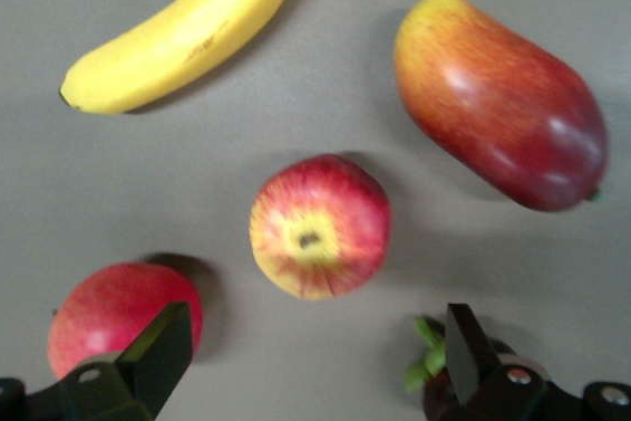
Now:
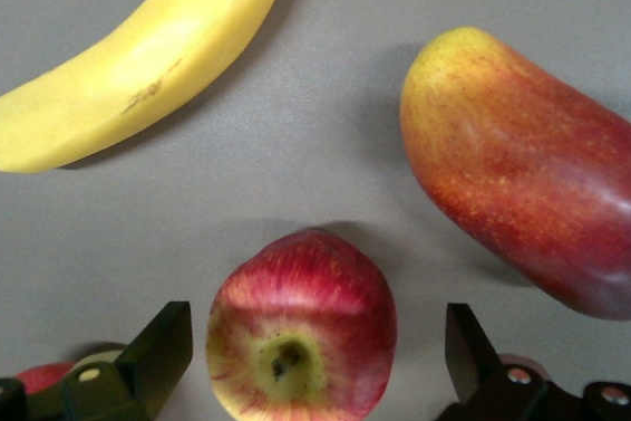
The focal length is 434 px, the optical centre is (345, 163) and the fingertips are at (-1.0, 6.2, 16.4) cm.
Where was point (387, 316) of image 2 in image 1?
[383, 205]
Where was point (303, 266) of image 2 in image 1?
[321, 168]
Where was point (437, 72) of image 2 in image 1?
[419, 25]
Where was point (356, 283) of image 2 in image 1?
[360, 182]
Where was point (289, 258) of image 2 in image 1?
[311, 164]
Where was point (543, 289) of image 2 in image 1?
[499, 189]
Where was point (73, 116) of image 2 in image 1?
[146, 66]
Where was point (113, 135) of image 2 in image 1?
[174, 82]
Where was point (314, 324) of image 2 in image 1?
[329, 208]
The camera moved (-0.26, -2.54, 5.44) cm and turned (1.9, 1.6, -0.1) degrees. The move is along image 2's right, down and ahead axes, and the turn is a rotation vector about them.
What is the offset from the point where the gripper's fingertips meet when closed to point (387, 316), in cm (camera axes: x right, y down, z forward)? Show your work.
Same point in image 1: (383, 205)
Lens distortion: small
Without the rotation = (383, 205) rotated by (-1.9, -1.6, 0.1) degrees = (371, 220)
Disparity in y = 220 - 316 = -96 px
Pixels from centre = 220 - 163 = 57 px
Depth = (focal length × move down - pixels from centre × move ahead) / disparity = (434 × (-2.54) - 57 × 5.44) / (-96) = (-1102.36 - 310.08) / (-96) = -1412.44 / (-96) = 14.7 cm
Right of the camera = (x - centre x) × depth / focal length = (387 - 345) × 14.7 / 434 = 1.4 cm
Down from the camera = (y - centre y) × depth / focal length = (316 - 163) × 14.7 / 434 = 5.2 cm
Offset = (right, down, depth) - fingertips = (1.4, 5.2, 14.7) - (-1.0, 6.2, 16.4) = (2.4, -1.0, -1.7) cm
Between the fingers? maybe
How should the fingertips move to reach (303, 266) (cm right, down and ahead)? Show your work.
Same point in image 1: (321, 168)
Lens distortion: small
Without the rotation = (321, 168) rotated by (-1.9, -1.6, 0.1) degrees = (309, 182)
Disparity in y = 182 - 266 = -84 px
Pixels from centre = 182 - 163 = 19 px
Depth = (focal length × move down - pixels from centre × move ahead) / disparity = (434 × (-2.54) - 19 × 5.44) / (-84) = (-1102.36 - 103.36) / (-84) = -1205.72 / (-84) = 14.4 cm
Right of the camera = (x - centre x) × depth / focal length = (303 - 345) × 14.4 / 434 = -1.4 cm
Down from the camera = (y - centre y) × depth / focal length = (266 - 163) × 14.4 / 434 = 3.4 cm
Offset = (right, down, depth) - fingertips = (-1.4, 3.4, 14.4) - (-1.0, 6.2, 16.4) = (-0.4, -2.8, -2.0) cm
Between the fingers? no
